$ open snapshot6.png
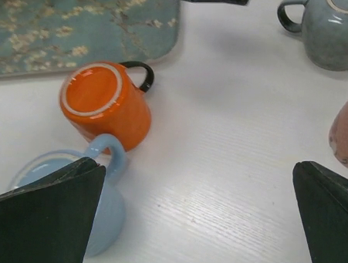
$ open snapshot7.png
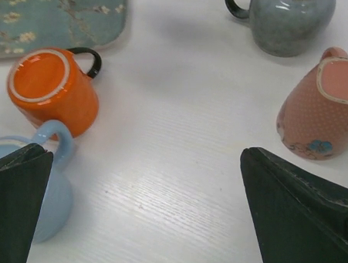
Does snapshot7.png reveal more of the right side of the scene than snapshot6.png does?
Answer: Yes
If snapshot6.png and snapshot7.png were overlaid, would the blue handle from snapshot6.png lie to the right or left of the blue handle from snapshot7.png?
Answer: Right
